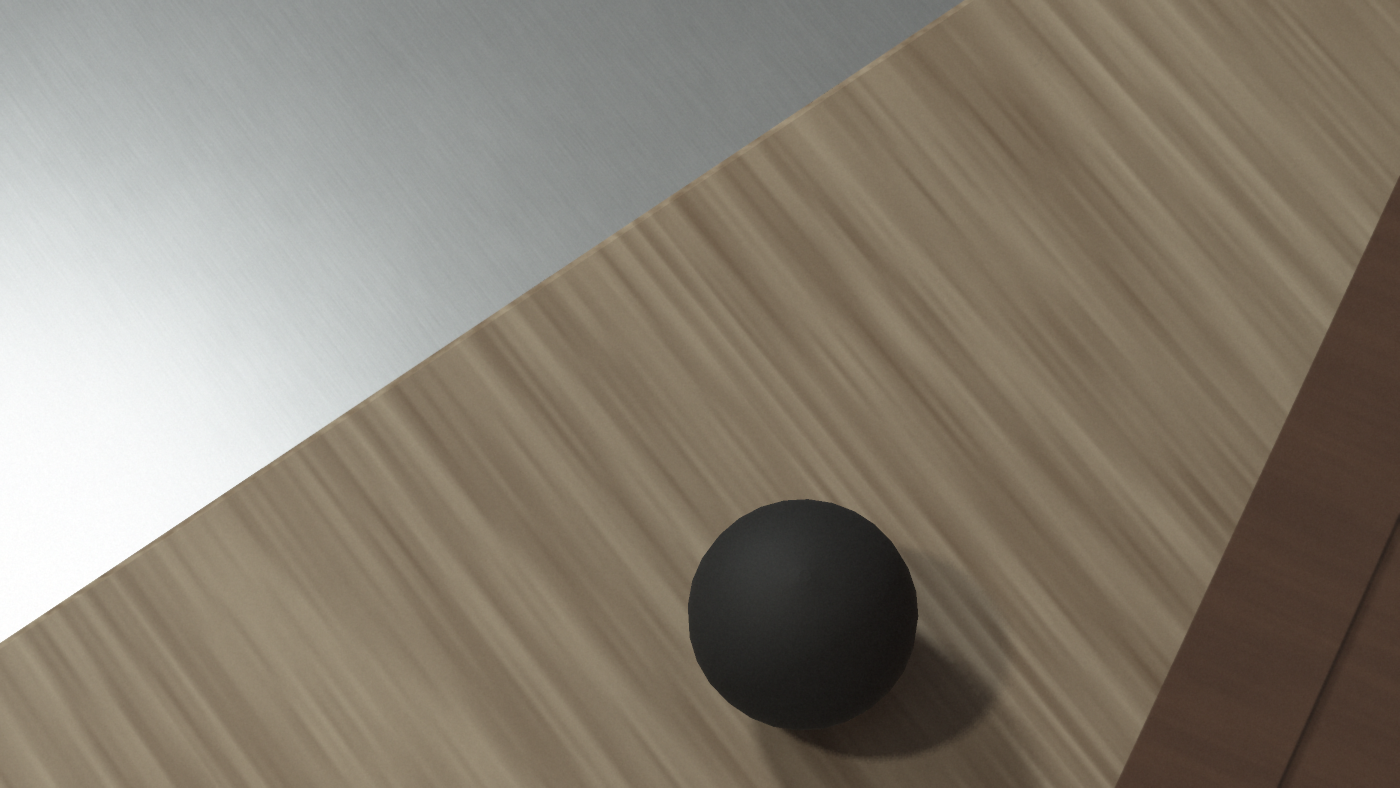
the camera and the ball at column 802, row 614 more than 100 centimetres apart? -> no
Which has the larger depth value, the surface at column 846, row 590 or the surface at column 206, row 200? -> surface at column 206, row 200
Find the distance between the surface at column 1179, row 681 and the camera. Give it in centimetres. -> 32.8
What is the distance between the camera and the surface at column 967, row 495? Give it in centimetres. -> 67.7
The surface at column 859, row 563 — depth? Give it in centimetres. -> 62.9
